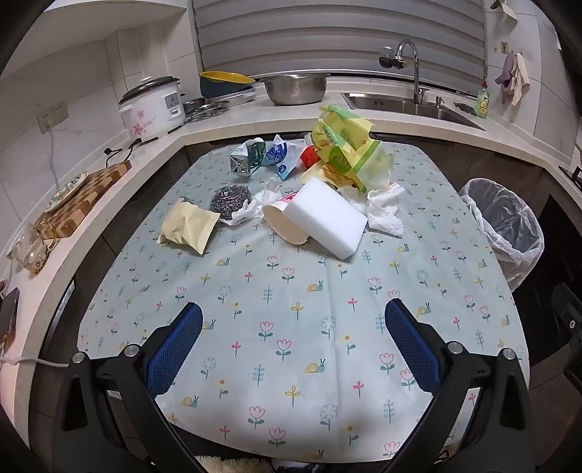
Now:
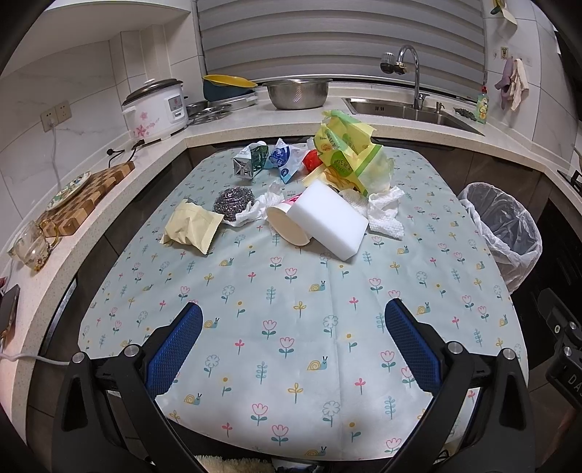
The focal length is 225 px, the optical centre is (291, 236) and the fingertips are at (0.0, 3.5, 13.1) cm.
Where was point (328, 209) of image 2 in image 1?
[326, 206]
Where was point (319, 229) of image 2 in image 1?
[316, 228]
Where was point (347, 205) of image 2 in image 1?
[346, 202]
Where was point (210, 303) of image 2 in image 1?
[207, 303]
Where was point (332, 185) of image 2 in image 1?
[330, 182]
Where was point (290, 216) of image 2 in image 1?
[287, 215]
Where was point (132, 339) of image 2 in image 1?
[129, 341]
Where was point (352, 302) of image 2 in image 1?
[350, 303]
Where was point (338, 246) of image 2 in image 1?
[337, 245]
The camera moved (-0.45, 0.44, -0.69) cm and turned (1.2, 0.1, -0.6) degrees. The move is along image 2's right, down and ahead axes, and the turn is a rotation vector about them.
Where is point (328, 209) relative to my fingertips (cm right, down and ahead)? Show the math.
Same point in image 1: (326, 206)
Lens distortion: small
Without the rotation = (326, 206) rotated by (-1.2, -0.1, 0.6) degrees = (326, 211)
Shift in x = 326 − 328 = -2 px, too small to triangulate
Depth by eye ≈ 28.3 cm
Right of the camera = (x − centre x) × depth ÷ focal length = (328 − 291) × 28.3 ÷ 225 = 4.7 cm
Down from the camera = (y − centre y) × depth ÷ focal length = (209 − 236) × 28.3 ÷ 225 = -3.4 cm
Offset = (right, down, depth) − fingertips = (4.7, -3.4, 28.3) − (0.0, 3.5, 13.1) = (4.7, -6.9, 15.2) cm
Between the fingers? no
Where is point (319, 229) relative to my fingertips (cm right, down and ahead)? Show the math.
Same point in image 1: (316, 228)
Lens distortion: small
Without the rotation = (316, 228) rotated by (-1.2, -0.1, 0.6) degrees = (316, 233)
Shift in y = 233 − 229 = 4 px, too small to triangulate
Depth by eye ≈ 27.6 cm
Right of the camera = (x − centre x) × depth ÷ focal length = (319 − 291) × 27.6 ÷ 225 = 3.4 cm
Down from the camera = (y − centre y) × depth ÷ focal length = (229 − 236) × 27.6 ÷ 225 = -0.9 cm
Offset = (right, down, depth) − fingertips = (3.4, -0.9, 27.6) − (0.0, 3.5, 13.1) = (3.4, -4.4, 14.5) cm
Between the fingers? no
